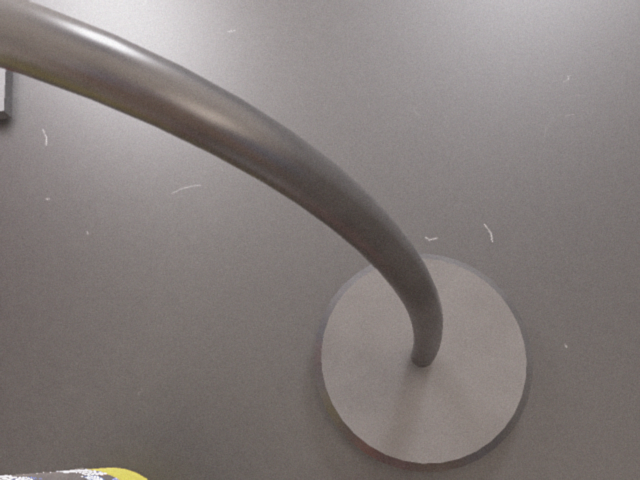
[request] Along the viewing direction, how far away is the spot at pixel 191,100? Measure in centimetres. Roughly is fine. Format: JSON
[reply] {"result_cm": 13}
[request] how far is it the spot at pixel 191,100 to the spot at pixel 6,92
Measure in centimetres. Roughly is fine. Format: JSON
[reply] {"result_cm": 41}
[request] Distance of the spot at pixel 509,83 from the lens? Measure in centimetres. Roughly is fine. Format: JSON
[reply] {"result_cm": 46}
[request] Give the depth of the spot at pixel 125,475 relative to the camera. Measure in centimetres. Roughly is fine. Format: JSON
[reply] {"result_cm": 37}
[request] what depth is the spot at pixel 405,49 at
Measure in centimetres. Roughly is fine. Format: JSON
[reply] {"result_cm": 47}
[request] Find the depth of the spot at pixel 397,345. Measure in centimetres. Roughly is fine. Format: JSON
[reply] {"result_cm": 39}
